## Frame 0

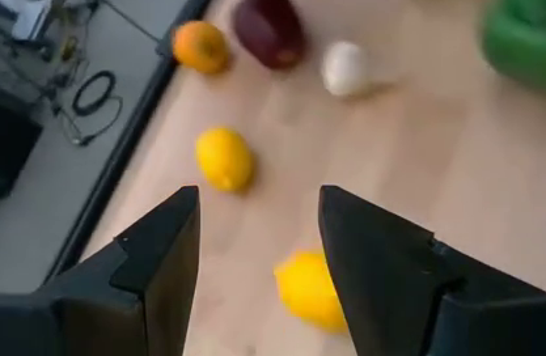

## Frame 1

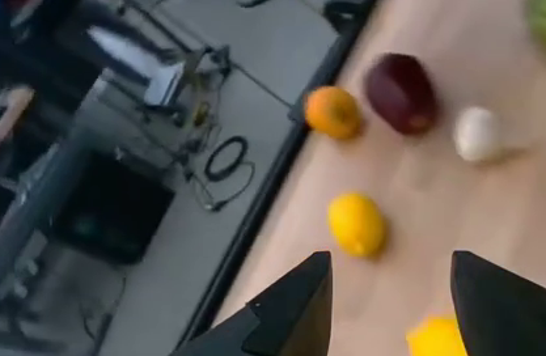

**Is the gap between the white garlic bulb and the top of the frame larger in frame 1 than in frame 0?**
yes

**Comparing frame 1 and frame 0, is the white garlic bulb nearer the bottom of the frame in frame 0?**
no

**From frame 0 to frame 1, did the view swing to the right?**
no

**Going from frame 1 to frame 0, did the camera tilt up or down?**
down

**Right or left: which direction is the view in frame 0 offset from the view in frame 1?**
right

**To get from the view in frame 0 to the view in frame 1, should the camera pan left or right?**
left

